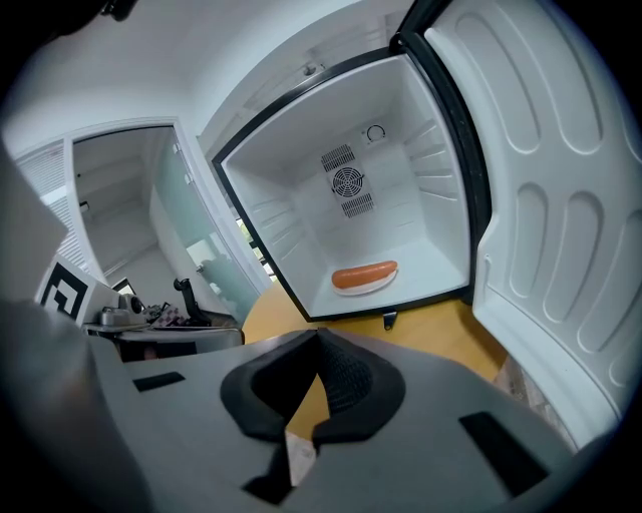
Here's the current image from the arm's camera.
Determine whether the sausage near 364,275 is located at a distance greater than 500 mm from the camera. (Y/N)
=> N
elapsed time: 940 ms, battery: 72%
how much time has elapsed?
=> 940 ms have elapsed.
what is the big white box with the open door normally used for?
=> it's normally used to keep food and drinks cold.
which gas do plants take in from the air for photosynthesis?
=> plants take in carbon dioxide.
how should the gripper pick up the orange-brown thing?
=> close the fingers gently across its narrow middle so it doesn't get squashed or slip.
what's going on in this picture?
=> a gripper with black fingers is facing an open white mini fridge on a yellowish surface, with a doorway and some clutter off to the left.
